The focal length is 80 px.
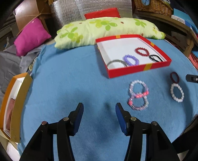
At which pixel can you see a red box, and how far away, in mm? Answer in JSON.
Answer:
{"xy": [132, 69], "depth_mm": 192}

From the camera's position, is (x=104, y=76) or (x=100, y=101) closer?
(x=100, y=101)

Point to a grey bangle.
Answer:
(117, 62)

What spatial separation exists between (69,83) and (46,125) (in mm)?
175

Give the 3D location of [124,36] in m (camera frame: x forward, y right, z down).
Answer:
(0.351, 0.147, -0.273)

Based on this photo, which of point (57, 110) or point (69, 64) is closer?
point (57, 110)

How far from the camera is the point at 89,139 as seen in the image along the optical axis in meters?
0.129

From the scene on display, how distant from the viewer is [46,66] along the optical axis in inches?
13.61

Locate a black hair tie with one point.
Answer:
[155,58]

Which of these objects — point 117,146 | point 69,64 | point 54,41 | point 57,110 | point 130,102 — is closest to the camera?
point 117,146

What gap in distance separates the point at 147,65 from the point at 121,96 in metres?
0.124

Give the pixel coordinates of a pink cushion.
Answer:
[30, 35]

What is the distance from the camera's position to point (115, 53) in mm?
278

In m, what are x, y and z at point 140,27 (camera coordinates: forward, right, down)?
(0.313, 0.256, -0.355)

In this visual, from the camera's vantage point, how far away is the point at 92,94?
190 millimetres

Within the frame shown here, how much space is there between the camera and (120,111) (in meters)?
0.093

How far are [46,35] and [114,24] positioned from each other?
0.593 metres

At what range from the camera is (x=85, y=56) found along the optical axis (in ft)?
1.012

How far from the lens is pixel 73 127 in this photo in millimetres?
69

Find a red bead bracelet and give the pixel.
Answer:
(142, 51)

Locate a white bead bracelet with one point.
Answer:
(177, 92)

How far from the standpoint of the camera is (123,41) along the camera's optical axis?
338 millimetres

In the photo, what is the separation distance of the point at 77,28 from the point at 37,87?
368mm
